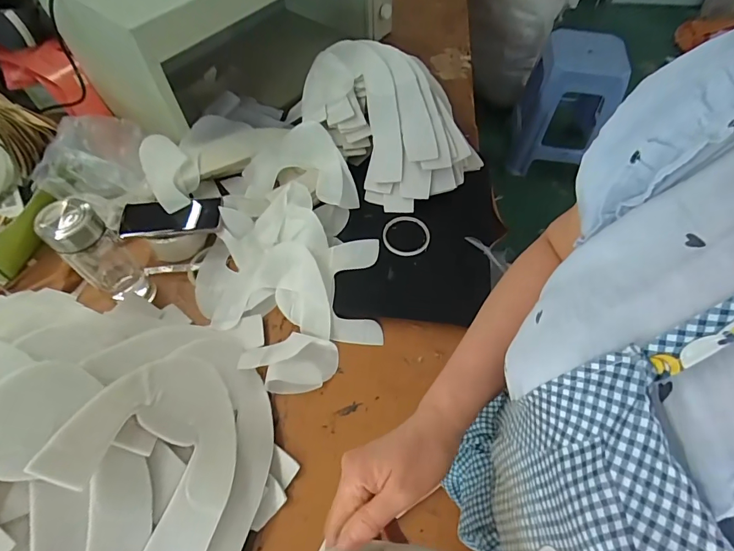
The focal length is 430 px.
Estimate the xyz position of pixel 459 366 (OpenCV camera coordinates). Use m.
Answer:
(0.082, 0.080, 0.366)

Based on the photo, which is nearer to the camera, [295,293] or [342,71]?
[295,293]

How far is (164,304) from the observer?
2.389 feet

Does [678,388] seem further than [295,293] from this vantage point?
No

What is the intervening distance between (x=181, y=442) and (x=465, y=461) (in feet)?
1.09

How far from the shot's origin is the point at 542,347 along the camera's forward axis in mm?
256

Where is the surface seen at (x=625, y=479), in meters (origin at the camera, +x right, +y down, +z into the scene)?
(0.123, 0.097, 0.192)

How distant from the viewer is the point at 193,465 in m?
0.51

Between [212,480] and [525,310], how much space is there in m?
0.41

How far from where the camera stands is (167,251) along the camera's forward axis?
75.3 centimetres

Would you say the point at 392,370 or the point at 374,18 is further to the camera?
the point at 374,18

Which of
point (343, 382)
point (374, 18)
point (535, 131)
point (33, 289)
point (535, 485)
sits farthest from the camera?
point (535, 131)

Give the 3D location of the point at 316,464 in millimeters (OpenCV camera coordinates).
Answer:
(-67, 258, 583)

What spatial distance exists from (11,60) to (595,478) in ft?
3.94

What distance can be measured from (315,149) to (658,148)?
0.66m

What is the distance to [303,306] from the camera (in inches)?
27.19

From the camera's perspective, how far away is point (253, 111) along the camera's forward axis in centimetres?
93.5

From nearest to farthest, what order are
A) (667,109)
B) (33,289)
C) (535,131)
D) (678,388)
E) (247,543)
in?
1. (678,388)
2. (667,109)
3. (247,543)
4. (33,289)
5. (535,131)

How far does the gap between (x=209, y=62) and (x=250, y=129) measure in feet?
0.87

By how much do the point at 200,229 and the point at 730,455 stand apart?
709mm

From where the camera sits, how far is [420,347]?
67.1cm

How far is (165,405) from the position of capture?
1.732 ft

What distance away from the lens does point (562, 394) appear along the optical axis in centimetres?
23.1
